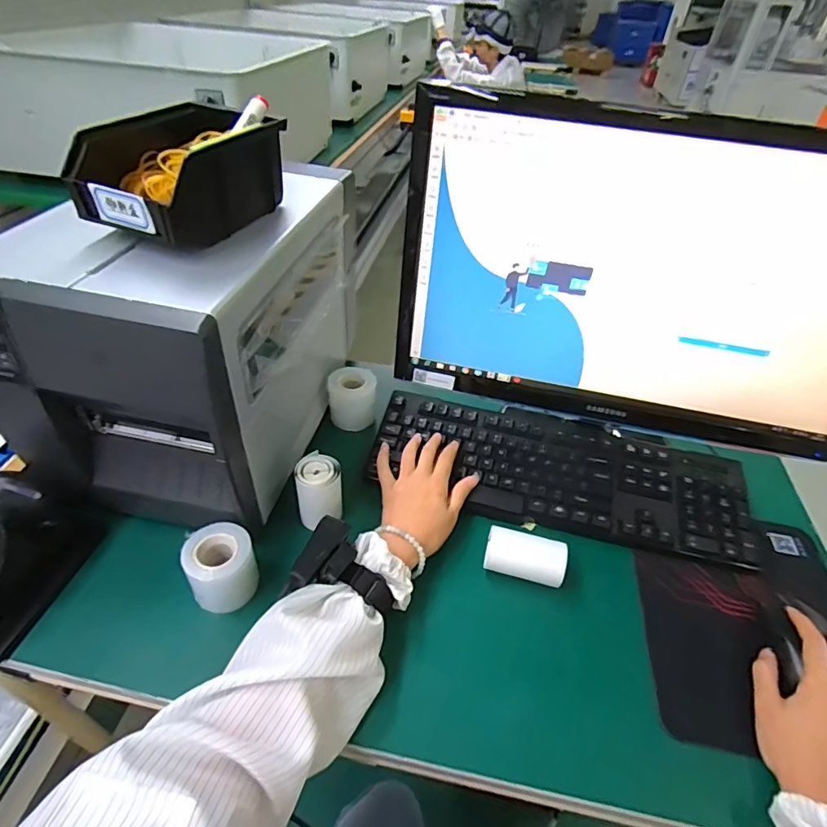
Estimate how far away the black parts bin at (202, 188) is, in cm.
45.1
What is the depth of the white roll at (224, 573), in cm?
48.2
